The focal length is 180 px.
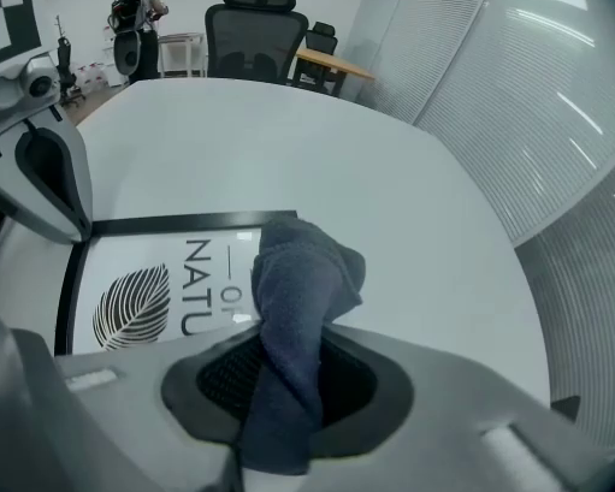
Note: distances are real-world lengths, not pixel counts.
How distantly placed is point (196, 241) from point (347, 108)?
1.539ft

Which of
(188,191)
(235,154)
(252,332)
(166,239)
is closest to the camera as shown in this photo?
(252,332)

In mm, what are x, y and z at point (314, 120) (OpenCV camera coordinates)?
(18, -232, 297)

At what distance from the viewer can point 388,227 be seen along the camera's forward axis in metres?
0.209

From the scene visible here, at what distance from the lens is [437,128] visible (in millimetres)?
998

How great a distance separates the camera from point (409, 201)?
25.3 cm

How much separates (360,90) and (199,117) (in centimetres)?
257.4

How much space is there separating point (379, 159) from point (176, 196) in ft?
1.010

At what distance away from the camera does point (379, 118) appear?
1.396 ft

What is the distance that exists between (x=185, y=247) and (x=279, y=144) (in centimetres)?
18.4

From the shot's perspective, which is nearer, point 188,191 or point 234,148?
point 188,191

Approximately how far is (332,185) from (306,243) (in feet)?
0.422

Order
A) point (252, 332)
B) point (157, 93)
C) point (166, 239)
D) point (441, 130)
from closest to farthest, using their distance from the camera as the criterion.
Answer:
point (252, 332), point (166, 239), point (157, 93), point (441, 130)

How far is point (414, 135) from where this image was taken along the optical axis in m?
0.449

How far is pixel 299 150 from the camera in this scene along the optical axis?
231mm

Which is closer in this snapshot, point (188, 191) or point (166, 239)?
point (166, 239)

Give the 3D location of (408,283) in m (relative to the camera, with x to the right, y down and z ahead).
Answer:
(0.105, 0.039, 0.180)

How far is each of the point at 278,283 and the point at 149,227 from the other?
0.122 meters

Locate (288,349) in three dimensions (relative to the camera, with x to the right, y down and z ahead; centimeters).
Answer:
(-0.8, 5.0, 8.2)

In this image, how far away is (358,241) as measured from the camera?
18.5 cm

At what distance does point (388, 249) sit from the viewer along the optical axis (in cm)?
19.2

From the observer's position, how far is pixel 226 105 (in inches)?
9.94

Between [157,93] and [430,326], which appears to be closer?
[430,326]
